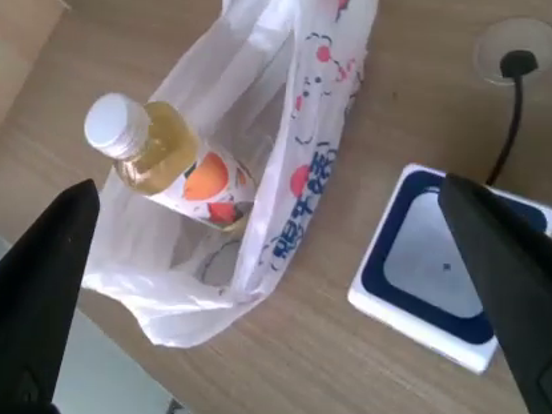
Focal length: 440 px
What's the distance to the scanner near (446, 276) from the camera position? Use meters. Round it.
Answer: I'd say 0.29 meters.
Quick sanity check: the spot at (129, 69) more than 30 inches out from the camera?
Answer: No.
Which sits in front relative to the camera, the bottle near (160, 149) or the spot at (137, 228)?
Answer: The bottle near (160, 149) sits closer.
